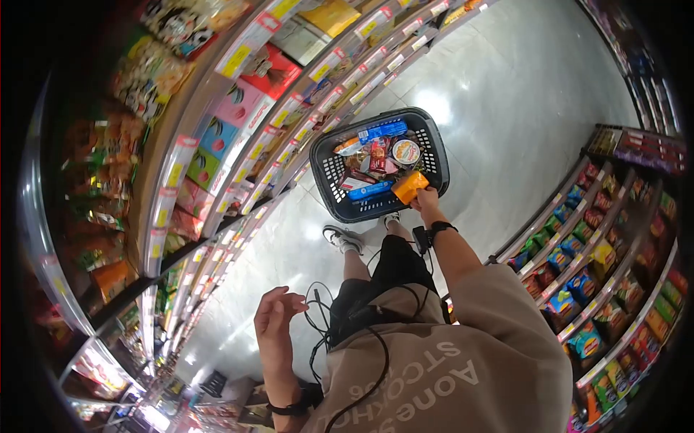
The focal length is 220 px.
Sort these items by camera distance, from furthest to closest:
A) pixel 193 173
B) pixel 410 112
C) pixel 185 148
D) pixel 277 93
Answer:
pixel 410 112, pixel 193 173, pixel 277 93, pixel 185 148

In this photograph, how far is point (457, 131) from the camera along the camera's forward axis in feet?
3.786

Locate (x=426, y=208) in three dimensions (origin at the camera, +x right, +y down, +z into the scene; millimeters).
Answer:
(196, -33, 594)

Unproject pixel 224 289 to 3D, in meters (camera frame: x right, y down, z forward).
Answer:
(-1.205, 0.631, 1.712)

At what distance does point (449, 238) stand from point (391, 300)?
216 mm

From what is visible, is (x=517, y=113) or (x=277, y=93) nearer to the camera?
(x=277, y=93)

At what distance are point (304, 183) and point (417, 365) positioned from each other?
1267 millimetres

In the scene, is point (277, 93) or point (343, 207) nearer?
point (277, 93)

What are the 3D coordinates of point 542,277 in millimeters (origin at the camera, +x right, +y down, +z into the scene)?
(1059, 320, 895)

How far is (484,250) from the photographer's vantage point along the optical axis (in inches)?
52.98

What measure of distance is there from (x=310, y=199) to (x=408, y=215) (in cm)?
62.5

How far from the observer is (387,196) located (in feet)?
3.400

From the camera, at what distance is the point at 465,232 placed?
1.363 meters

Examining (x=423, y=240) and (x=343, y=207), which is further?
(x=343, y=207)

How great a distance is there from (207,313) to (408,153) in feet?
8.214

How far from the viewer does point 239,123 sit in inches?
15.59

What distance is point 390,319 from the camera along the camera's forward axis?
0.463 meters

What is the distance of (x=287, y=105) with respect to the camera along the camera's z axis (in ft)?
1.409

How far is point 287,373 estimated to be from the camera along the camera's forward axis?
310 millimetres

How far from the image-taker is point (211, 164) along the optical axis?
1.444ft

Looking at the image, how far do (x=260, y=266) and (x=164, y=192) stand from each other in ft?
4.730

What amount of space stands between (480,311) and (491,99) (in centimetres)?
131.4

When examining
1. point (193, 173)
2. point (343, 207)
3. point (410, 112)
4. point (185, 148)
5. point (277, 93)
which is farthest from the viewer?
point (343, 207)
